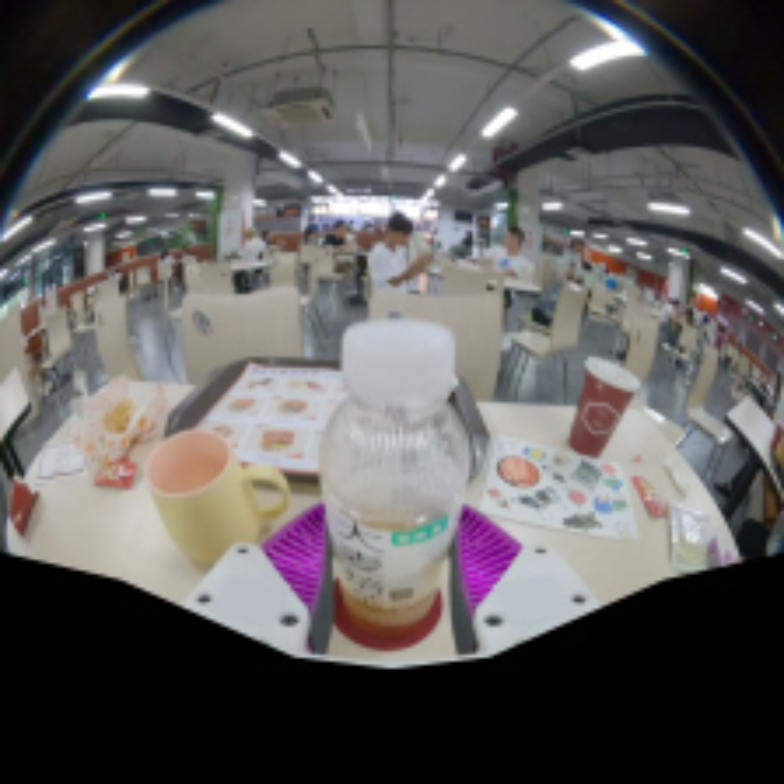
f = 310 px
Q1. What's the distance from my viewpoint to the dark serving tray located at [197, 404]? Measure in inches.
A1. 15.4

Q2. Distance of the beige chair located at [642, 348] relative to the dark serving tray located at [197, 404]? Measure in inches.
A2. 64.8

